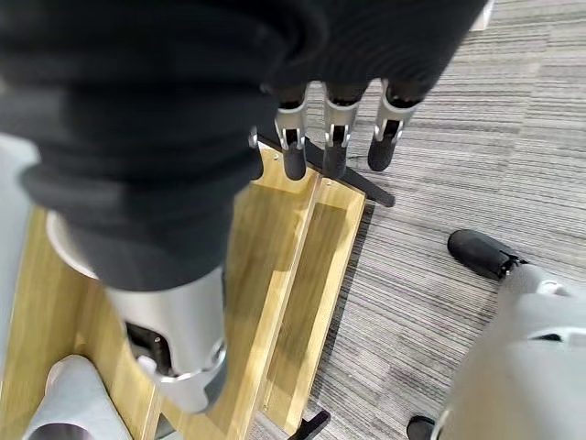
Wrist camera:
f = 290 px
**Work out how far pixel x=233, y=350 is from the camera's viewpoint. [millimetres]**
about 432 millimetres

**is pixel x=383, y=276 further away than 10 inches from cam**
yep

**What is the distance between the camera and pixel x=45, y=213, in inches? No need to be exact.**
about 13 inches

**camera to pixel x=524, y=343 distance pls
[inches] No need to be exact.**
about 8 inches

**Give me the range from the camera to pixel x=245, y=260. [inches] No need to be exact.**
about 17 inches

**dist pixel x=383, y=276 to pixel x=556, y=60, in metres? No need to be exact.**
about 0.48 metres

